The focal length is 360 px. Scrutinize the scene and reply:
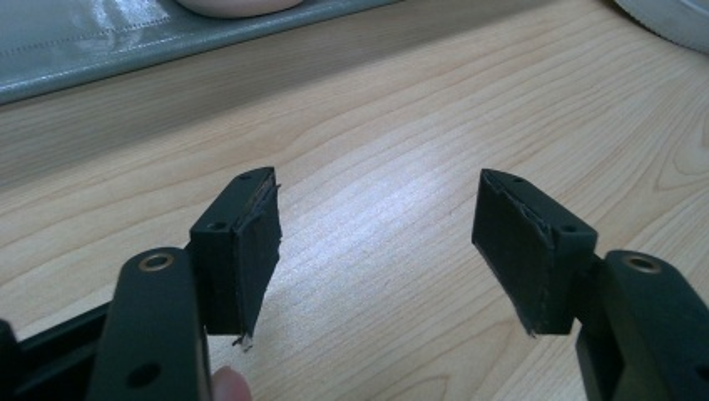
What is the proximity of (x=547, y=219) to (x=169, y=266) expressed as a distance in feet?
0.264

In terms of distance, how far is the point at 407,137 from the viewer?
0.196 meters

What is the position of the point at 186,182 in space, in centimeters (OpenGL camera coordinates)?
(-7.3, 0.8, -15.8)

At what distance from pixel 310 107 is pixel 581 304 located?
0.154 meters

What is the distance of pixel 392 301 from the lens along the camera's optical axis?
0.492 feet

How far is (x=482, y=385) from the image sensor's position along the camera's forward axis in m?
0.141

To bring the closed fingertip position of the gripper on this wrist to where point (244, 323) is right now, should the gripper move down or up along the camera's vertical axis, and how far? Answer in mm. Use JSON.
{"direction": "down", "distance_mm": 32}

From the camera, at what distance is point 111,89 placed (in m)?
0.173

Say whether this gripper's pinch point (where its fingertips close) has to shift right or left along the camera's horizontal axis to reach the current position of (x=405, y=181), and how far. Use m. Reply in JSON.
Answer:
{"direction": "right", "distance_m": 0.021}

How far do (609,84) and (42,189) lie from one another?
1.114ft

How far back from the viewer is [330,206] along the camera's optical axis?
166mm

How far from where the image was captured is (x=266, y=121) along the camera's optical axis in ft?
0.599

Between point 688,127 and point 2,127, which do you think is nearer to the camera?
point 2,127

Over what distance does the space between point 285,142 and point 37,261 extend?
107 mm

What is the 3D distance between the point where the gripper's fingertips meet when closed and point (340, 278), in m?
0.058

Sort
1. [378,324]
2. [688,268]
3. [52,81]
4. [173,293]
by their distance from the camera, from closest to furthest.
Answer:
[173,293], [378,324], [52,81], [688,268]

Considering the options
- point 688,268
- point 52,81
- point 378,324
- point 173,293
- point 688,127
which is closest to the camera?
point 173,293

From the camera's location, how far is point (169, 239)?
0.474ft

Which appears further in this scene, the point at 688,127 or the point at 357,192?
the point at 688,127

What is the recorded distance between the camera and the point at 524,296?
0.088 m

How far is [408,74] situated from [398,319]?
0.481 feet

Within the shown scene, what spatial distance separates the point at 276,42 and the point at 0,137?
13.6 cm

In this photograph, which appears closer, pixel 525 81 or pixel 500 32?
pixel 525 81

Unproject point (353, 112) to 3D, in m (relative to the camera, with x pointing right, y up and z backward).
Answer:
(0.000, 0.048, -0.197)

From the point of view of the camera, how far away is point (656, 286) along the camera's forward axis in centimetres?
6.4

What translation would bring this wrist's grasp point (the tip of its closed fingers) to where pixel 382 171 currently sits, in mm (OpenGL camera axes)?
(9, 10, -74)

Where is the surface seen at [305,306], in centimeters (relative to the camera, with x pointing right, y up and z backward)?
(-1.9, -4.2, -14.2)
